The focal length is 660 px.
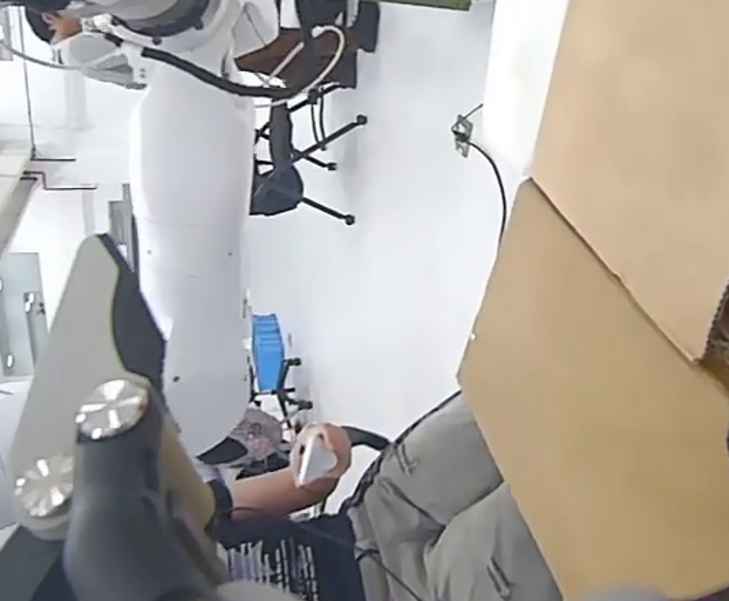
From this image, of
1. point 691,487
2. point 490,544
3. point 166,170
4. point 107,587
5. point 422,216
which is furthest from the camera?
point 422,216

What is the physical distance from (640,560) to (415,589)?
0.868 meters

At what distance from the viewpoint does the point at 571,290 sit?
0.785 ft

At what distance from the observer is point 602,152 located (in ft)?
0.696

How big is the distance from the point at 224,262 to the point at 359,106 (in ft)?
9.300

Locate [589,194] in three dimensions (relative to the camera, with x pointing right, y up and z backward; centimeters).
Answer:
(7.8, 3.7, -22.2)

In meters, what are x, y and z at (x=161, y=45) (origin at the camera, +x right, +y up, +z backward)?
(-0.123, 0.151, -0.391)

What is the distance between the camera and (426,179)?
2.471 m

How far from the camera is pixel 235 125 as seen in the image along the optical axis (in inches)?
18.76

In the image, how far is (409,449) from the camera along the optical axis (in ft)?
3.699

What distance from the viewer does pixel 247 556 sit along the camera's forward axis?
3.556 feet

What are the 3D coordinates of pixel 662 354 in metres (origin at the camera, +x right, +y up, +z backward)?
(0.089, -0.017, -0.193)

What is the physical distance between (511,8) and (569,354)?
444 mm

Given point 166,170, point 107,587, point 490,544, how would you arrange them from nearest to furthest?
point 107,587 → point 166,170 → point 490,544

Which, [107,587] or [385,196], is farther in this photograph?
[385,196]

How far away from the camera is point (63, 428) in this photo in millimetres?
96

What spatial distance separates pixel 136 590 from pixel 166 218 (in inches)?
18.24

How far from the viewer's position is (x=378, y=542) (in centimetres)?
108.5

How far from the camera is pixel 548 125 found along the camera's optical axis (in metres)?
0.247

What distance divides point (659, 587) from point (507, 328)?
0.399 feet

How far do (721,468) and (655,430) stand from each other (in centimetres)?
2.7

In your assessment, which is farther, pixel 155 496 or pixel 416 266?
pixel 416 266

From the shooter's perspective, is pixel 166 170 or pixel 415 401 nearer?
pixel 166 170
